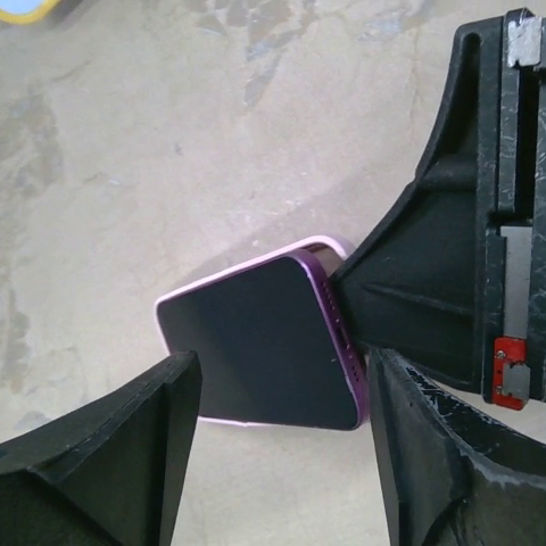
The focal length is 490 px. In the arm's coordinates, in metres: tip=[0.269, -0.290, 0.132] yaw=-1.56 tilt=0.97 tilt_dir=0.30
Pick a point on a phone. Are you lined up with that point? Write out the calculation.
Phone: pixel (258, 321)
Going straight down, the gripper lands at: (320, 353)
Offset right in the image ≈ -0.030 m
Offset up in the image ≈ 0.011 m
Image right, in the arm's axes = (cos(yaw), sin(yaw)) = (cos(-1.56), sin(-1.56)) = (0.011, -1.000)
Image up, in the arm's axes = (-sin(yaw), cos(yaw)) = (1.000, 0.011)
Move = offset right × image right + offset up × image up = -0.030 × (0.011, -1.000) + 0.011 × (1.000, 0.011) = (0.011, 0.030) m
New position = tip + move = (0.269, -0.290) + (0.011, 0.030) = (0.280, -0.260) m
Length of the move = √(0.011² + 0.030²) = 0.032 m
Lined up (within 0.02 m)? 0.032 ≥ 0.02, so no
